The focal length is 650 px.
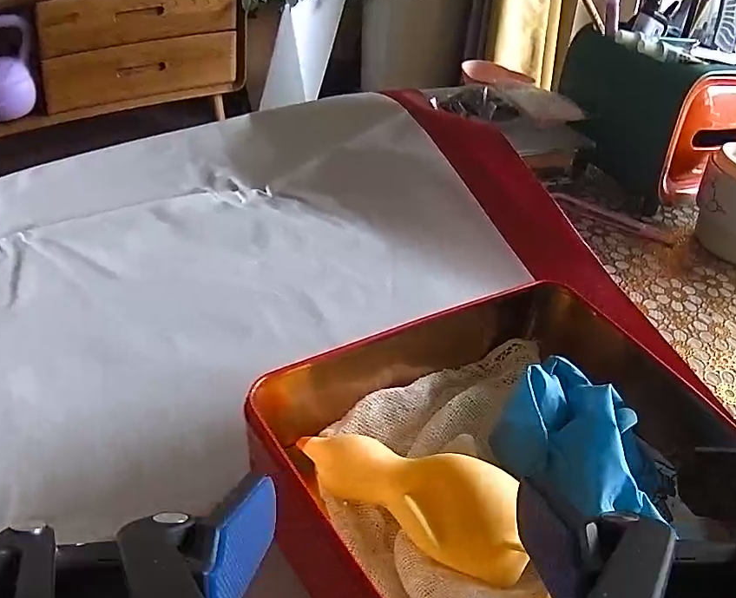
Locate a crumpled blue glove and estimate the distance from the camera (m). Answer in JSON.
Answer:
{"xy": [578, 437], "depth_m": 0.236}

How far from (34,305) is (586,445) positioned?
0.323 metres

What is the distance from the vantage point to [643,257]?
0.463 meters

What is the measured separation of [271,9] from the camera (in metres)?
1.459

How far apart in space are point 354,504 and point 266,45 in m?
1.490

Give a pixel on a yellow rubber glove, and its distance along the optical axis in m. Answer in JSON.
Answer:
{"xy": [430, 498], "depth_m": 0.223}

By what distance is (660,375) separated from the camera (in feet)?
0.893

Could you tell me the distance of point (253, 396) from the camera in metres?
0.240

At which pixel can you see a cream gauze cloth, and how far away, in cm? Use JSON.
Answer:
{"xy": [446, 402], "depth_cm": 30.2}

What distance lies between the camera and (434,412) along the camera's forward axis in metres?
0.296

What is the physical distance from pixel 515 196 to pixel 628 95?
0.147 m

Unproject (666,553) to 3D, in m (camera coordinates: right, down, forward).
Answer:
(0.041, 0.035, 0.078)

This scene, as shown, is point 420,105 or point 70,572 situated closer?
point 70,572

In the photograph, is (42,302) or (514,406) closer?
(514,406)

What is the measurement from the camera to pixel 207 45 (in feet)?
4.747

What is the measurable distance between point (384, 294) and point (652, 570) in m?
0.328

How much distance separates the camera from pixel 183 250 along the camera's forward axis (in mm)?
419

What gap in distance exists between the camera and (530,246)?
0.418 m

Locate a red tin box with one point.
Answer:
(285,450)

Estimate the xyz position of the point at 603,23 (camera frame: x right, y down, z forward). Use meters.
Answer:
(0.191, -0.229, 0.477)

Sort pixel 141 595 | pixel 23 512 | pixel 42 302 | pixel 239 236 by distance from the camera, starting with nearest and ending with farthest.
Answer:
1. pixel 141 595
2. pixel 23 512
3. pixel 42 302
4. pixel 239 236
